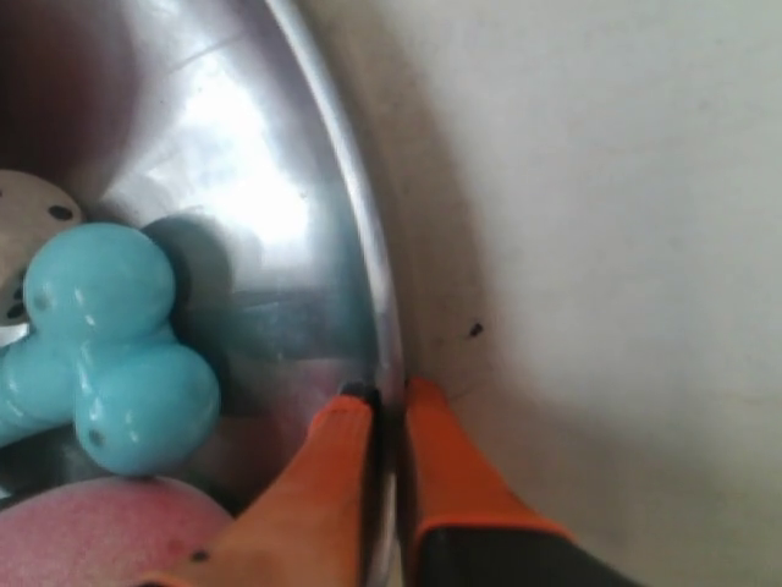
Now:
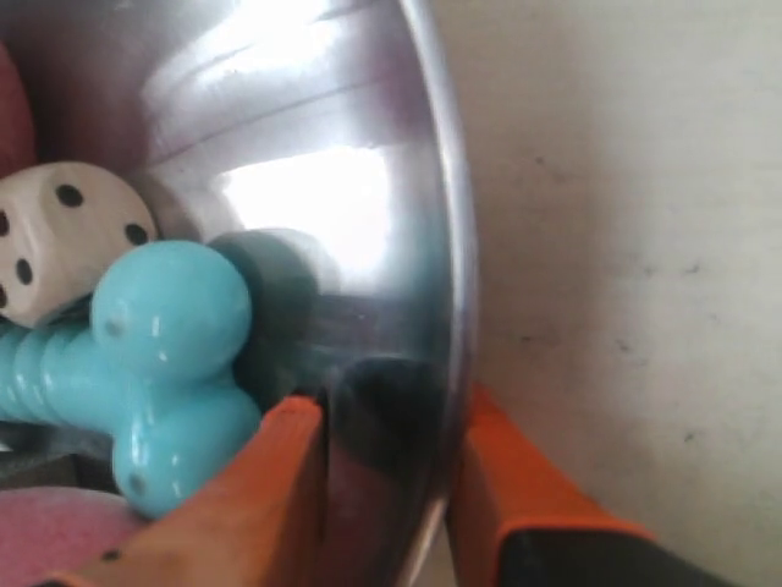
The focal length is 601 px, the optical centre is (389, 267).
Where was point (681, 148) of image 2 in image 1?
out of view
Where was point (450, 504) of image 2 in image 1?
on the gripper
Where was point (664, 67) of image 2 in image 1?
out of view
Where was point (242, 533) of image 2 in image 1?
on the gripper
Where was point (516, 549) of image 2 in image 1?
on the gripper
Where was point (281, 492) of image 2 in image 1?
on the gripper
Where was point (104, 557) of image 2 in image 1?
on the gripper
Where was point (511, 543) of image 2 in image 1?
on the gripper
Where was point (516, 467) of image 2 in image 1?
on the gripper
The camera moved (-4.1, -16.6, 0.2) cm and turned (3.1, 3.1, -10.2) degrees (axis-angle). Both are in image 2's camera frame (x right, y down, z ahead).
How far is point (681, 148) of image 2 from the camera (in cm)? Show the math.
Same point in image 1: out of view, so can't triangulate
Depth ~ 10.5 cm
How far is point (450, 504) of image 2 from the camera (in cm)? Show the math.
Same point in image 1: it moves with the camera, so can't triangulate
Depth ~ 10.5 cm
